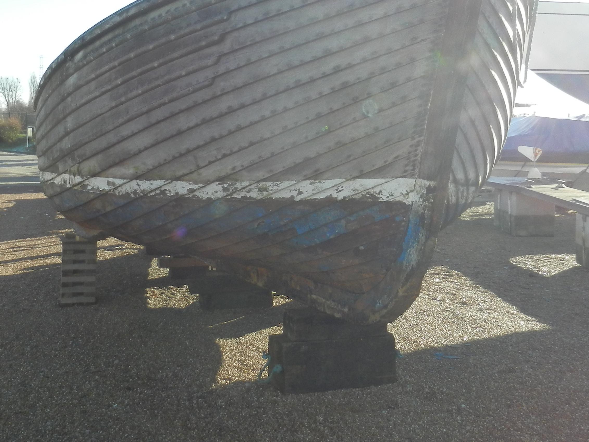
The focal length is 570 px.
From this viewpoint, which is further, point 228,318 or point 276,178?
point 228,318

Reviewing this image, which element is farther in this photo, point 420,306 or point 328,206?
point 420,306

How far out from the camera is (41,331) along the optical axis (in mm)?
4115

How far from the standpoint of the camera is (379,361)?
10.8ft

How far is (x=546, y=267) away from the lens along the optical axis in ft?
21.4

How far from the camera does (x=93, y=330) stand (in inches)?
164

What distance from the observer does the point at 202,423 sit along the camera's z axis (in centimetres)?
291

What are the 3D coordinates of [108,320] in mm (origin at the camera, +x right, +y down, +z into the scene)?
(-1402, 735, 4388)

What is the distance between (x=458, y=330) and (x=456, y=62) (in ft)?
7.52

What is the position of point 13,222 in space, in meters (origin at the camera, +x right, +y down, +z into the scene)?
(-4.57, 0.01, 9.25)

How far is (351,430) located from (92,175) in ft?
7.46

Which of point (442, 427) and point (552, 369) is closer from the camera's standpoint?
point (442, 427)

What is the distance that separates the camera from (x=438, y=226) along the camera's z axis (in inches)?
117

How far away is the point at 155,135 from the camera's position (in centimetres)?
319

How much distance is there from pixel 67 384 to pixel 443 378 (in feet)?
7.04

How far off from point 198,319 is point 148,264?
192cm

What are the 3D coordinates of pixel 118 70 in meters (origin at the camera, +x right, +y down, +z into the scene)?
(-1.06, -0.91, 3.34)

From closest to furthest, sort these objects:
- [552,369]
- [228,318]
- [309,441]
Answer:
[309,441], [552,369], [228,318]

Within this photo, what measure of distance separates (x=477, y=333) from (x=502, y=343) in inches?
9.1

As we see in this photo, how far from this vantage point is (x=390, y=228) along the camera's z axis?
2831 mm

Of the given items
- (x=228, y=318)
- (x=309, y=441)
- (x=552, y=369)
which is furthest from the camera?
(x=228, y=318)

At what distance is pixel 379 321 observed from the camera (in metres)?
3.13

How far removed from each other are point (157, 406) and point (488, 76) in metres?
2.54
